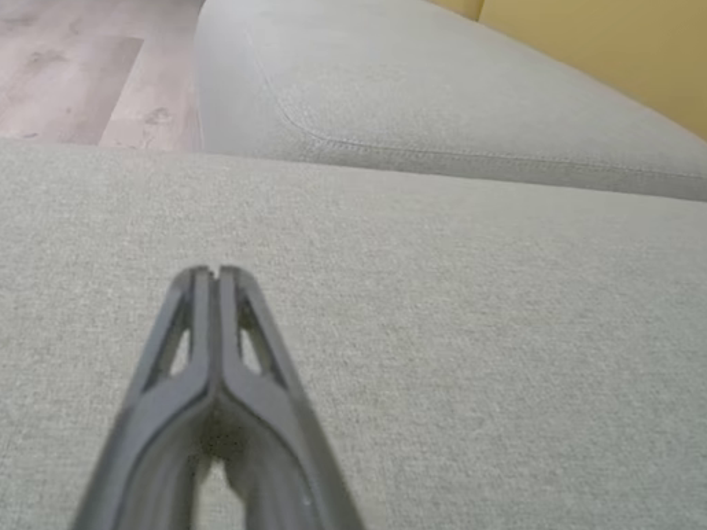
Now determine: the point at (x=217, y=169) or the point at (x=486, y=105), which is farther from the camera? -> The point at (x=486, y=105).
Ranking the point at (x=575, y=164) and the point at (x=494, y=401) by distance from the camera, which comes out farther? -> The point at (x=575, y=164), by depth.
Is the point at (x=183, y=157) less than 0.3 m from the camera? -> No
What is the direct line distance between the point at (x=217, y=169) and the point at (x=494, y=401)? -> I'd say 0.241 m.
I want to know how far the point at (x=702, y=40) is from the camera. -> 0.979 m.
